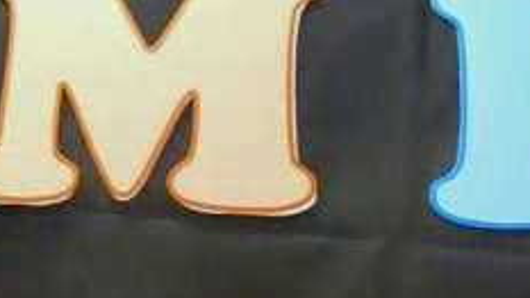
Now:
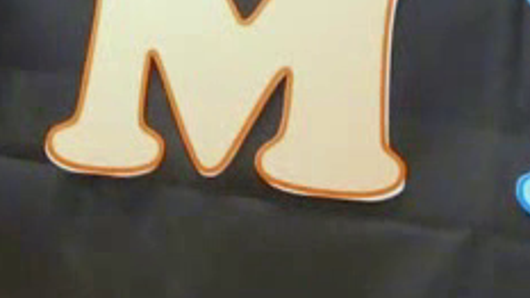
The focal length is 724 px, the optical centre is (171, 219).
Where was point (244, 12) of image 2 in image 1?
[150, 39]
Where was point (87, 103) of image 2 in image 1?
[4, 136]
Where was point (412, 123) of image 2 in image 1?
[321, 136]
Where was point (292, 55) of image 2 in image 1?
[198, 78]
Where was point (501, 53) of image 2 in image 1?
[408, 60]
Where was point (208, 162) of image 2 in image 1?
[121, 187]
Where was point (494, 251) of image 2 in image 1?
[412, 257]
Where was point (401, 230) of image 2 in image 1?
[317, 242]
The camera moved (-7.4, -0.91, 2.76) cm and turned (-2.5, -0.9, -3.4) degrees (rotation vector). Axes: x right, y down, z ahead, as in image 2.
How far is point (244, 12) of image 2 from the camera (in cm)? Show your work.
Same point in image 1: (150, 39)
Lens distortion: too large to triangulate
Depth ≈ 73.6 cm
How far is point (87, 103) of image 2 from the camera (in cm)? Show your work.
Same point in image 1: (4, 136)
Lens distortion: too large to triangulate
Depth ≈ 74.6 cm
